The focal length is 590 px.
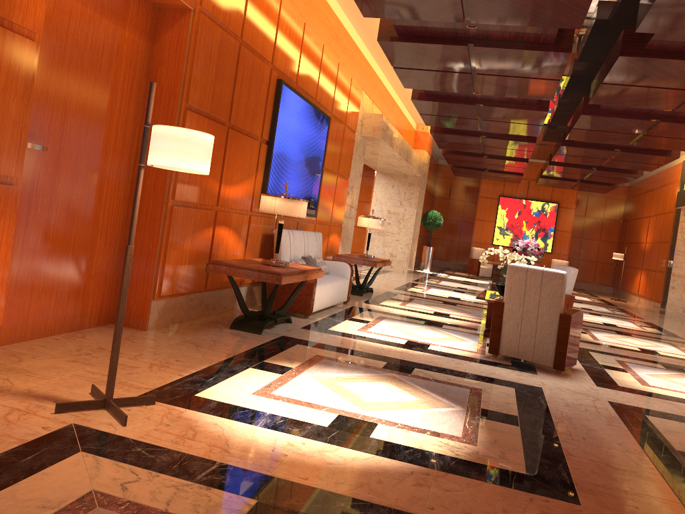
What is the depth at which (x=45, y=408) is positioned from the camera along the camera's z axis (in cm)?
288

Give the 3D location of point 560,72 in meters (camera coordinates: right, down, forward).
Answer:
(2.63, -1.93, 7.14)

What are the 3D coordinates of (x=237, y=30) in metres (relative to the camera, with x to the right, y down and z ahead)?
(-0.97, -1.88, 5.50)

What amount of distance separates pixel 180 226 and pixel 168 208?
0.24 metres

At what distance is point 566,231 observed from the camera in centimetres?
2010

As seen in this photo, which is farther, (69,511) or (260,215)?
(260,215)

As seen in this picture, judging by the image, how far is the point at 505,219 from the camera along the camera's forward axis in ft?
67.4

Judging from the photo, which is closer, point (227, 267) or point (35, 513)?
point (35, 513)

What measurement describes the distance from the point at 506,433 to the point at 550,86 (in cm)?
554

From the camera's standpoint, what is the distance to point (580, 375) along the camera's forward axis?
18.5ft

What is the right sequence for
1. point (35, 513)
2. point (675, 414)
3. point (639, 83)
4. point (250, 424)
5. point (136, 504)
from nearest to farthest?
point (35, 513)
point (136, 504)
point (250, 424)
point (675, 414)
point (639, 83)

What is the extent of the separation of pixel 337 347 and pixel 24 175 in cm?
285

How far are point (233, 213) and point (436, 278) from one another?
11.1 metres

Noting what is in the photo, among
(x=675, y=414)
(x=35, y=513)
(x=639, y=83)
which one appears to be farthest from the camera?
(x=639, y=83)

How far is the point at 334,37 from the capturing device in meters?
8.40

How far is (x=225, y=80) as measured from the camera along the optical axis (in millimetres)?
5410

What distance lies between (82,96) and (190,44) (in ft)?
3.40

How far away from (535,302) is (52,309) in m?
4.12

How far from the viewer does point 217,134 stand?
5425 mm

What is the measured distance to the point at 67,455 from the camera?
2415 millimetres

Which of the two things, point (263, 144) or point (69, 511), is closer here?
point (69, 511)

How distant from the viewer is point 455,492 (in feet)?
8.55

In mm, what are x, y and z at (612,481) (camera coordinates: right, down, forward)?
(1371, 1261, 3011)
